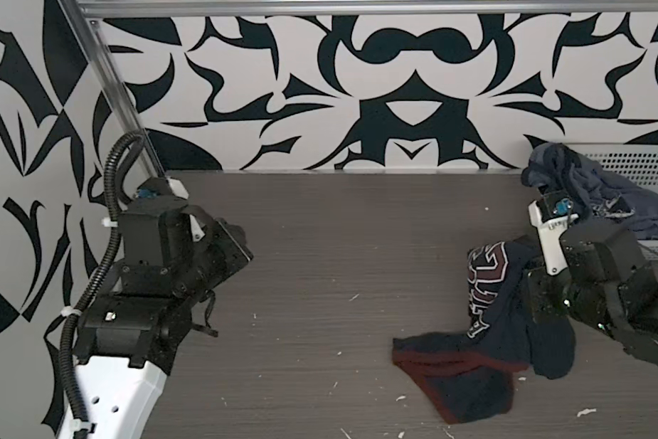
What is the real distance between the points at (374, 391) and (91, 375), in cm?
53.2
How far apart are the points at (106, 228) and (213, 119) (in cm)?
71.6
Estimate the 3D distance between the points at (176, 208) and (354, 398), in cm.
50.5
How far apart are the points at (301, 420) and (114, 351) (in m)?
0.48
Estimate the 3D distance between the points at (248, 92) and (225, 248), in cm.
58.1
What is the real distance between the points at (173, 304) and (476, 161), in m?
0.90
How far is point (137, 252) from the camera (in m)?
0.52
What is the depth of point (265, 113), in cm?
115.5
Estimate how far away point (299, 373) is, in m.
0.94
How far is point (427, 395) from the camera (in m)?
0.90
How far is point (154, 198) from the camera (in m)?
0.56
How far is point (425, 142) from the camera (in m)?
1.23
